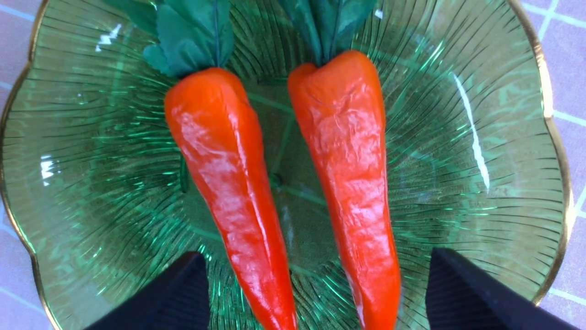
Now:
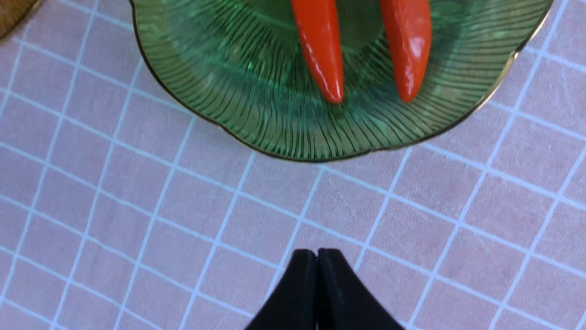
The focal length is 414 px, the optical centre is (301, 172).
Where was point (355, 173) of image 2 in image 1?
out of view
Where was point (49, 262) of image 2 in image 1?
out of view
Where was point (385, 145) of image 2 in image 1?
out of view
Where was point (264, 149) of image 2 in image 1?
out of view
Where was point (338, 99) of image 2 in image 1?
out of view
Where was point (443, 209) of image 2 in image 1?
out of view
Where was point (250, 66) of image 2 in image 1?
hidden
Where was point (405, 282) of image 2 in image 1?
out of view
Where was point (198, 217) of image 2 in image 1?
out of view
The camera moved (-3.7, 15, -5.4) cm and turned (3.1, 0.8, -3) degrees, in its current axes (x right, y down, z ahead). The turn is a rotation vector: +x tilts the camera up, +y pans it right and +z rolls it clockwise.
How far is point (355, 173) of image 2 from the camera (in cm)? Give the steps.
Same point in image 1: out of view, so can't triangulate
Estimated depth: about 29.1 cm
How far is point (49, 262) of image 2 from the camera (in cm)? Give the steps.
Same point in image 1: out of view, so can't triangulate
Estimated depth: about 33.2 cm
